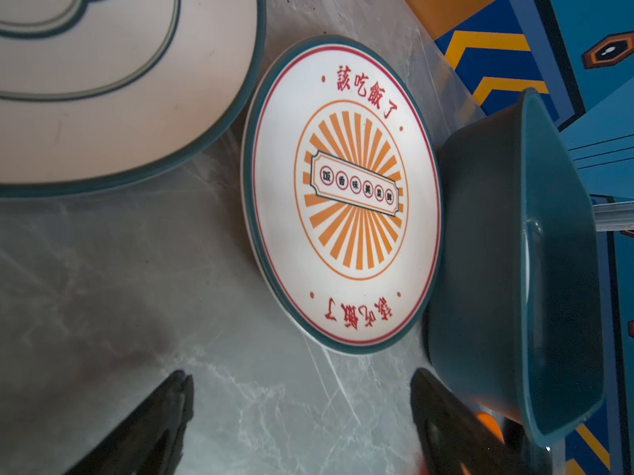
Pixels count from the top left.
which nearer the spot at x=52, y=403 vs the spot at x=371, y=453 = the spot at x=52, y=403
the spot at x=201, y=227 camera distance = 119 millimetres
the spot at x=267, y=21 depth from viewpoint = 150 millimetres
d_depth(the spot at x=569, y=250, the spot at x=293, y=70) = 287 millimetres
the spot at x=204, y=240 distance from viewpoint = 120 millimetres
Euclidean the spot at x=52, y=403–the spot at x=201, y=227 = 75 millimetres
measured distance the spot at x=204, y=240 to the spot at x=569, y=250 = 530 millimetres
